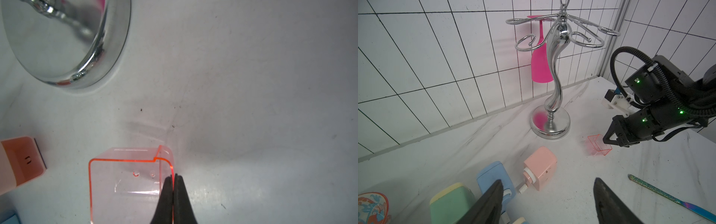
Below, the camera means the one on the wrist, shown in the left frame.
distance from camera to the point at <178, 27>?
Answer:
11.4 cm
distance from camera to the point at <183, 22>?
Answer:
11.3 cm
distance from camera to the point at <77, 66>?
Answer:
12.0 cm
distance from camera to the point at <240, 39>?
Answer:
10.3 cm
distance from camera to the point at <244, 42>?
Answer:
10.2 cm
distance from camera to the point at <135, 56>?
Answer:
12.7 cm
